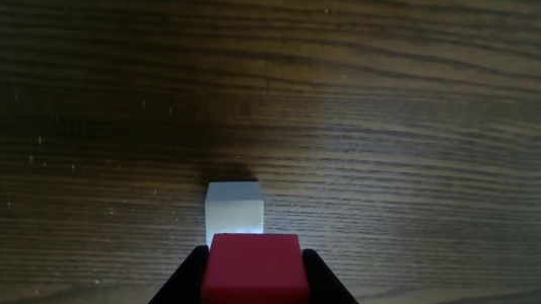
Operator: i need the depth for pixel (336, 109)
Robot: approx. 166 mm
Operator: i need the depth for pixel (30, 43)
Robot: approx. 144 mm
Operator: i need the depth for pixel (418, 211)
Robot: approx. 183 mm
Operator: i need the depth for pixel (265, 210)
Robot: approx. 173 mm
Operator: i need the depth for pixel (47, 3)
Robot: approx. 141 mm
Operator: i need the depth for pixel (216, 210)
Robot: approx. 138 mm
